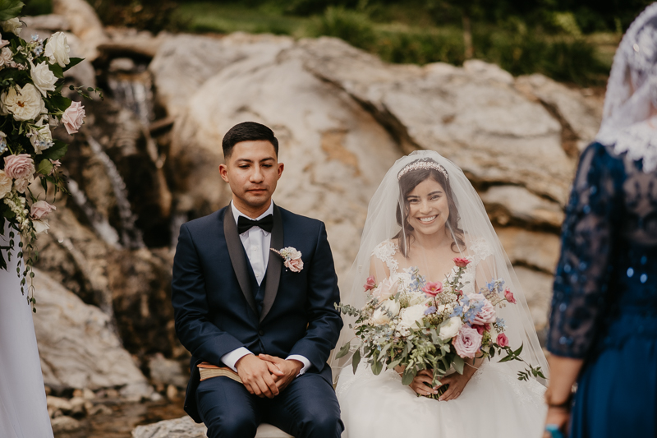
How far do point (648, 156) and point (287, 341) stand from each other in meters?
2.05

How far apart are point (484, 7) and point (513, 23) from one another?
1.01 m

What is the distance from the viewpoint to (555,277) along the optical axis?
170cm

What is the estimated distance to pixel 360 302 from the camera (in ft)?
11.3

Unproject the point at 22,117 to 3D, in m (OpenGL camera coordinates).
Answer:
(-1.40, 0.47, -2.59)

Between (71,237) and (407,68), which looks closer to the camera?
(71,237)

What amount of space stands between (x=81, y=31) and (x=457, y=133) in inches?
267

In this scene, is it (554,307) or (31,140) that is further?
(31,140)

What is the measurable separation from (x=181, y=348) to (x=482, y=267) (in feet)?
13.8

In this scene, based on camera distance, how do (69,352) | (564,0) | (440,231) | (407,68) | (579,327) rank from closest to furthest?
1. (579,327)
2. (440,231)
3. (69,352)
4. (407,68)
5. (564,0)

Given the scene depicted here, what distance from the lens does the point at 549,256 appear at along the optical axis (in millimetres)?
7199

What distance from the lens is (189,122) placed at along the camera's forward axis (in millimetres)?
7824

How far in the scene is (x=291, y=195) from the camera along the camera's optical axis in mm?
6934

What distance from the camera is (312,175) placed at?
23.3 feet

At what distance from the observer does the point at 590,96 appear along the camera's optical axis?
8.73 metres

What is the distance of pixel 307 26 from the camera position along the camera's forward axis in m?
12.1

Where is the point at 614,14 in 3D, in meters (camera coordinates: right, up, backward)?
(5.71, 4.08, -11.29)

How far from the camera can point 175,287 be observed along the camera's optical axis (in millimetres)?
3023

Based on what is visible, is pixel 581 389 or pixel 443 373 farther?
pixel 443 373

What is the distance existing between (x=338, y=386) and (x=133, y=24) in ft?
34.5

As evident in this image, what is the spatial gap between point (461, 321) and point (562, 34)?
35.0ft

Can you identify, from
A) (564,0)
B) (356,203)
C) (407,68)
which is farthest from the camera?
(564,0)

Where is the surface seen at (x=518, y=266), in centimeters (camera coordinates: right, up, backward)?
(244, -61, -726)
